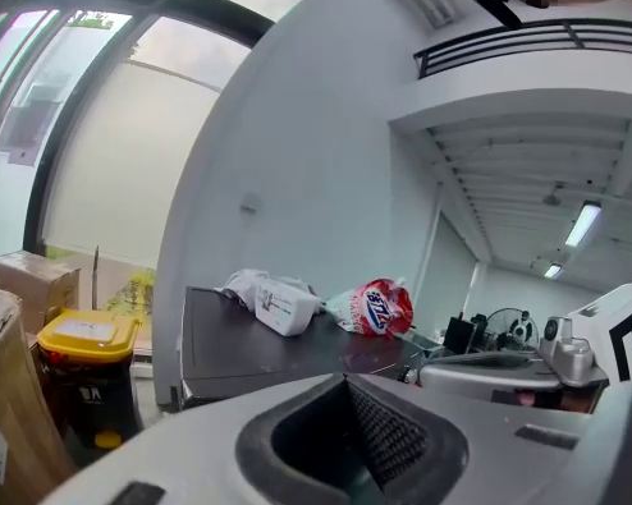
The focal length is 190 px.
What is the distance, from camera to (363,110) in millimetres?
1330

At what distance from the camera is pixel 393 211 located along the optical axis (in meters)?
1.65

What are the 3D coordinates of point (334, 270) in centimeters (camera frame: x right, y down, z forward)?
(13.1, 12.6, 135.5)

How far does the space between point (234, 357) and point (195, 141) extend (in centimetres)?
100.8

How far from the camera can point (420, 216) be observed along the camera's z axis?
1.92 m

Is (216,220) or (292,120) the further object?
(292,120)

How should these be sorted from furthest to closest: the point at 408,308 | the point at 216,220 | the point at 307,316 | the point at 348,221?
1. the point at 348,221
2. the point at 216,220
3. the point at 408,308
4. the point at 307,316

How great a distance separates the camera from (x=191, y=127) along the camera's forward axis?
0.97 metres

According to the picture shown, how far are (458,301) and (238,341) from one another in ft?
14.62

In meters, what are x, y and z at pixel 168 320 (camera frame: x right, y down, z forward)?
(-0.757, 0.316, 0.825)

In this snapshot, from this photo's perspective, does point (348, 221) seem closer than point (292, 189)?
No

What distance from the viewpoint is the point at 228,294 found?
54.3 cm

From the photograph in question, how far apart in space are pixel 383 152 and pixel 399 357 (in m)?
1.61

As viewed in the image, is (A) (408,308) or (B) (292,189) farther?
(B) (292,189)

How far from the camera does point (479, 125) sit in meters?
1.26

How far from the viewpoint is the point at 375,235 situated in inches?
61.06

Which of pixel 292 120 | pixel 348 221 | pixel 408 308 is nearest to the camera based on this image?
pixel 408 308

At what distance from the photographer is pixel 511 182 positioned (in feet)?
5.16

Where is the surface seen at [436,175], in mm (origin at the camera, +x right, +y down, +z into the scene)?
(1447, -991, 2035)

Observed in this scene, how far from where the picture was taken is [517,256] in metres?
3.09

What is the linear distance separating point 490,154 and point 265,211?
2.26m

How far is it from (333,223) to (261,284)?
3.097 ft

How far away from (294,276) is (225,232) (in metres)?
0.48
